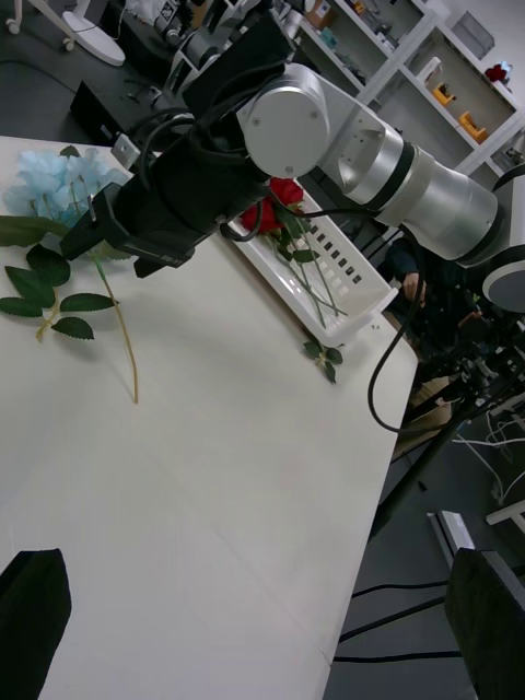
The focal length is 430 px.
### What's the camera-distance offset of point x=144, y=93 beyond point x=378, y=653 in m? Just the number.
1.17

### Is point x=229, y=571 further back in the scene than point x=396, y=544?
no

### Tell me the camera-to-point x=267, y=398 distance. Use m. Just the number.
0.60

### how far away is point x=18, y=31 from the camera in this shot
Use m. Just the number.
2.41

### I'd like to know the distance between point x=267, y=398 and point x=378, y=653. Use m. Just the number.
1.38

